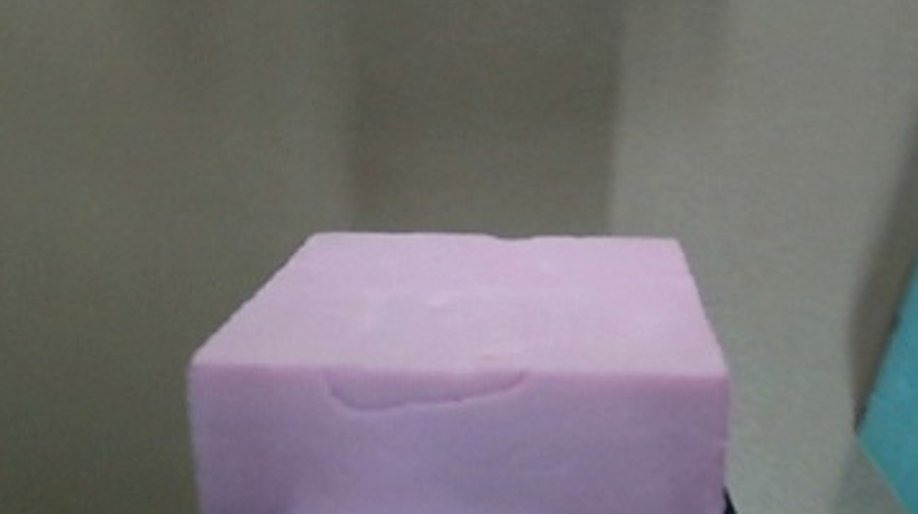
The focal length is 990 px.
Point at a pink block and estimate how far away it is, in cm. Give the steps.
Location: (464, 433)
Endpoints: (200, 498), (722, 498)
Size in the image = 722 - 200 = 522 px
Physical size ~ 6.2 cm
Depth = focal length * physical size / size in the image = 990 * 6.2 / 522 = 11.8 cm
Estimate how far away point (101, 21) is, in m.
0.248
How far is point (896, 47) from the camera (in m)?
0.243
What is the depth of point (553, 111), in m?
0.248
